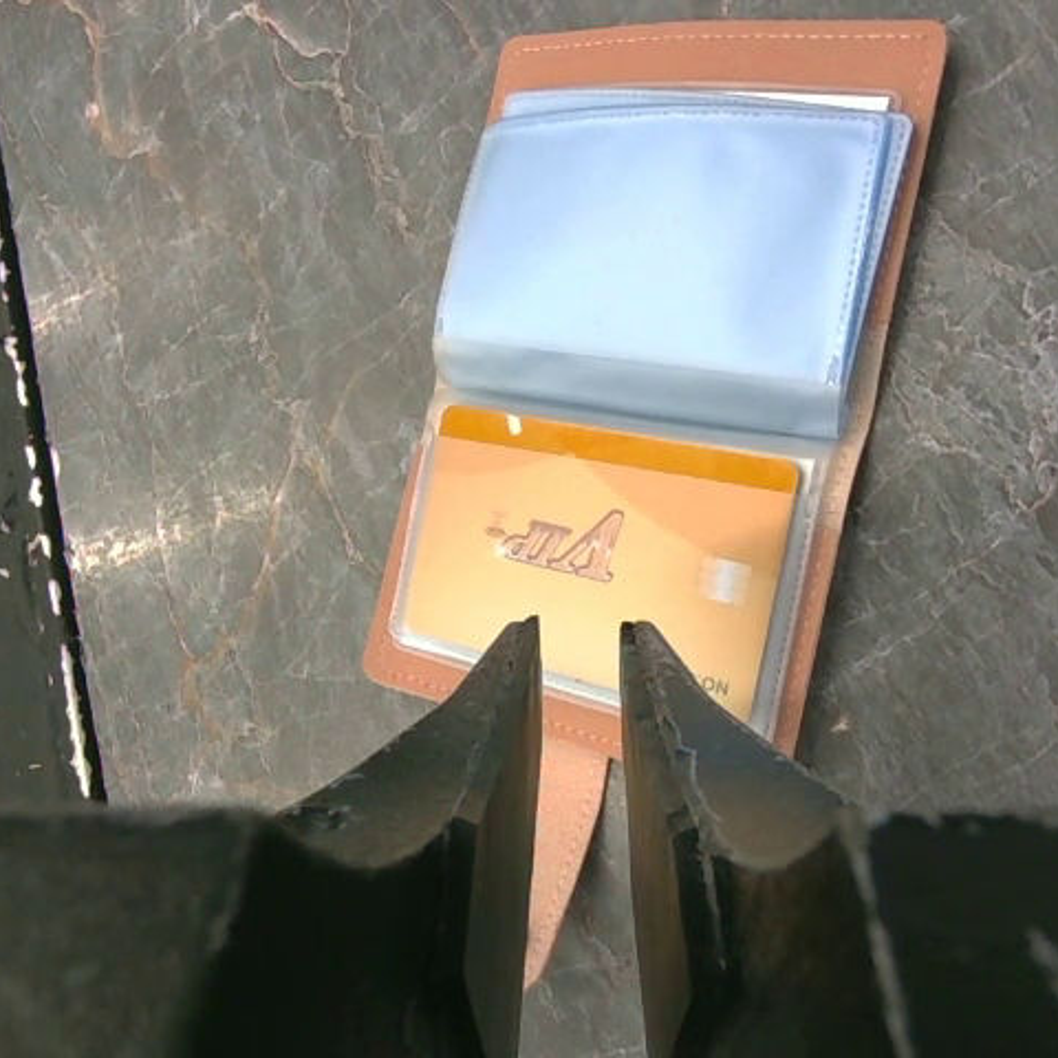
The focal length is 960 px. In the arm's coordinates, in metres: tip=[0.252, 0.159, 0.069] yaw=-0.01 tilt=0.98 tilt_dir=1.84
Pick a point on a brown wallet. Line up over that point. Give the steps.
Brown wallet: pixel (803, 56)
Going straight down, the gripper lands at: (693, 619)
Error right in the image: about 0.028 m
Error up in the image: about 0.114 m
Image right, in the arm's axes = (cos(yaw), sin(yaw)) = (cos(-0.01), sin(-0.01)) = (1.000, -0.010)
Image up, in the arm's axes = (-sin(yaw), cos(yaw)) = (0.010, 1.000)
Move = error right * image right + error up * image up = 0.028 * (1.000, -0.010) + 0.114 * (0.010, 1.000) = (0.029, 0.114) m
Target = tip + move = (0.252, 0.159) + (0.029, 0.114) = (0.281, 0.273) m
Length of the move = sqrt(0.029^2 + 0.114^2) = 0.118 m
Lined up already (within 0.02 m)? 0.118 >= 0.02, so no
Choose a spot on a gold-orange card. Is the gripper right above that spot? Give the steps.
Gold-orange card: pixel (589, 527)
Going straight down, the gripper lands at: (693, 619)
Error right in the image: about -0.019 m
Error up in the image: about 0.020 m
Image right, in the arm's axes = (cos(yaw), sin(yaw)) = (cos(-0.01), sin(-0.01)) = (1.000, -0.010)
Image up, in the arm's axes = (-sin(yaw), cos(yaw)) = (0.010, 1.000)
Move = error right * image right + error up * image up = -0.019 * (1.000, -0.010) + 0.020 * (0.010, 1.000) = (-0.019, 0.020) m
Target = tip + move = (0.252, 0.159) + (-0.019, 0.020) = (0.233, 0.179) m
Length of the move = sqrt((-0.019)^2 + 0.020^2) = 0.028 m
Lined up (within 0.02 m)? 0.028 >= 0.02, so no
